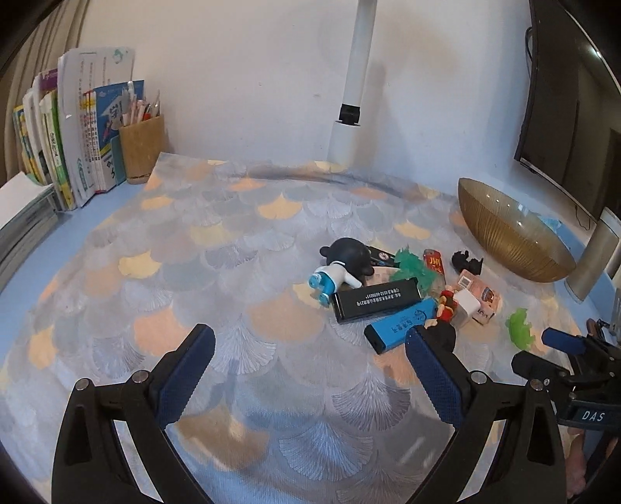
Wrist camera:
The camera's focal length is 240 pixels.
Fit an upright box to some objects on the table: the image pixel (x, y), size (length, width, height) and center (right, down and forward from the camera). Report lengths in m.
- black box: [348, 305]; [0.079, 0.022, 0.019]; [0.057, 0.042, 0.189] m

